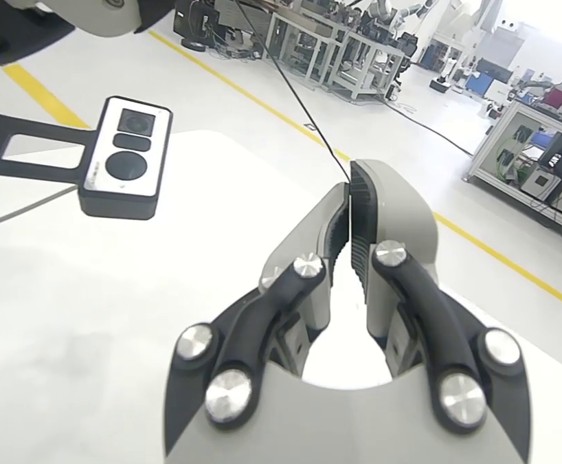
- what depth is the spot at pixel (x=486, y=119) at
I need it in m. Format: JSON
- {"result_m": 4.72}
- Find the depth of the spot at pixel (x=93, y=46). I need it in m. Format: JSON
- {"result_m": 2.71}
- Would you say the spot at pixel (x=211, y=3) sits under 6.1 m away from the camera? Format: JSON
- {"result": true}
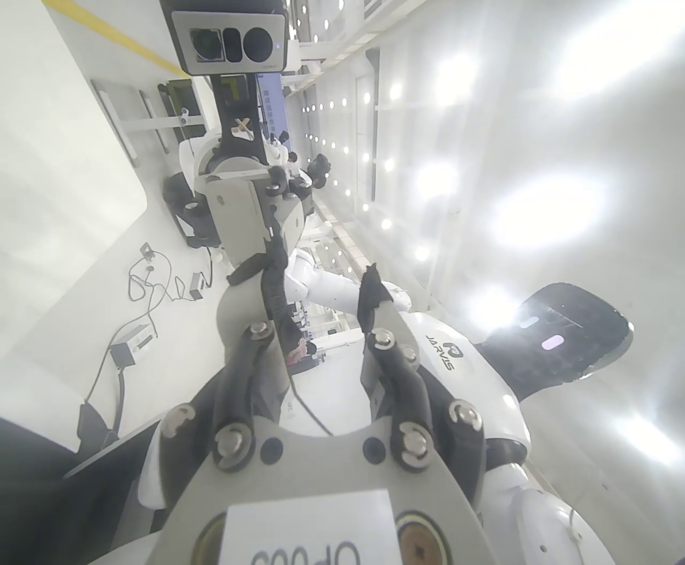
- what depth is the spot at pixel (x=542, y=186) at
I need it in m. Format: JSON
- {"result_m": 3.12}
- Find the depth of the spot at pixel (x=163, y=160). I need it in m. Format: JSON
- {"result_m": 2.21}
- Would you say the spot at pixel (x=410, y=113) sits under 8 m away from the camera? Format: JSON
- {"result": true}
